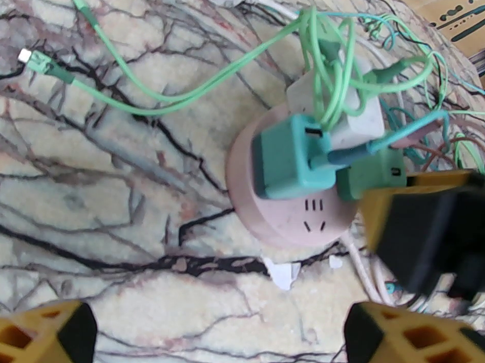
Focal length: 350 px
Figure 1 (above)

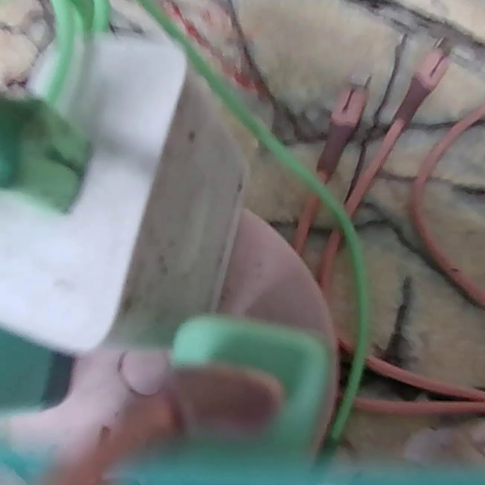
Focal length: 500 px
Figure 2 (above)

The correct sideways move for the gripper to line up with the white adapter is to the left.
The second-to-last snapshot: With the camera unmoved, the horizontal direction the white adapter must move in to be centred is left.
